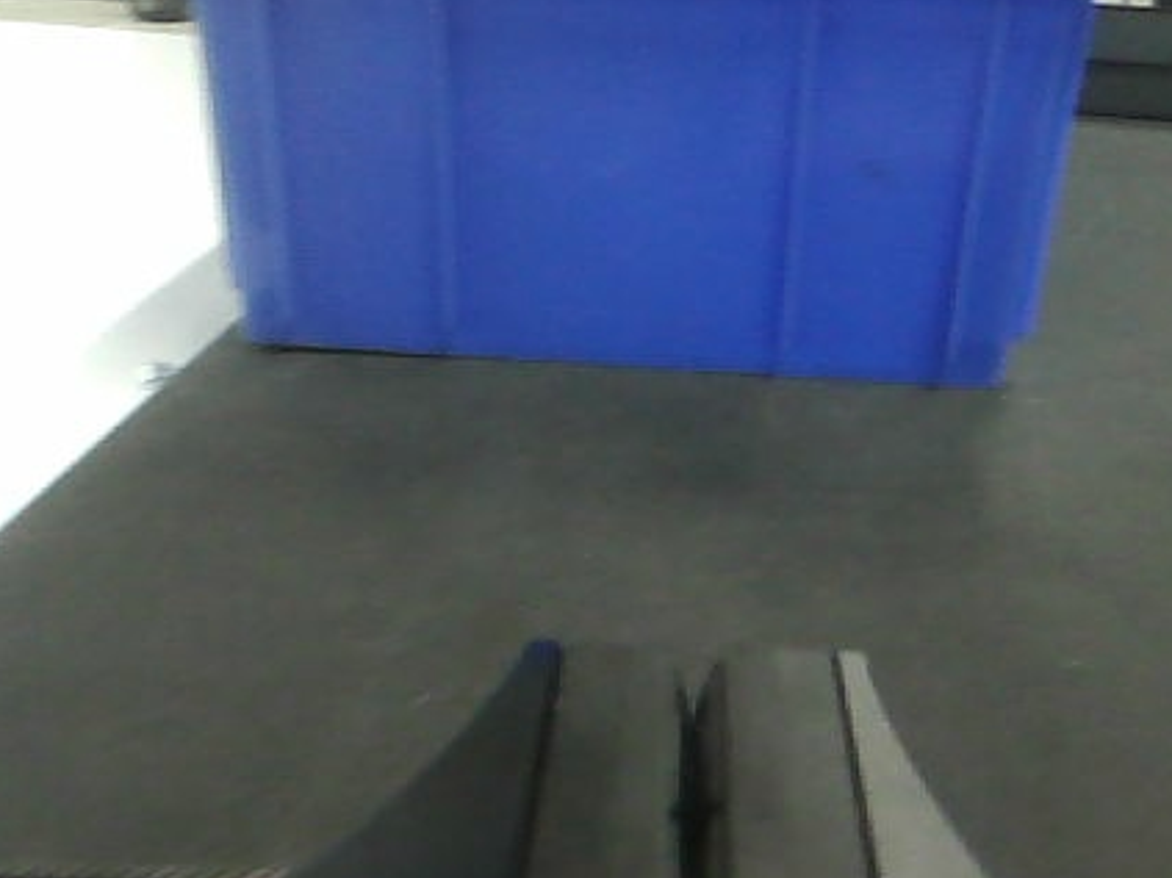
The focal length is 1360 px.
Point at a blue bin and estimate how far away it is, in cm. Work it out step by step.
Position in the image: (635, 114)
Endpoints: (212, 88), (1064, 139)
Span in the image = sqrt((1064 - 212)^2 + (139 - 88)^2) = 854 px
Physical span ≈ 31.2 cm
Distance from the camera = focal length * physical span / span in the image = 1360 * 31.2 / 854 = 49.7 cm
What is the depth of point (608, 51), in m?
0.484
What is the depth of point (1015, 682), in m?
0.365
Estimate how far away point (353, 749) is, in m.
0.327
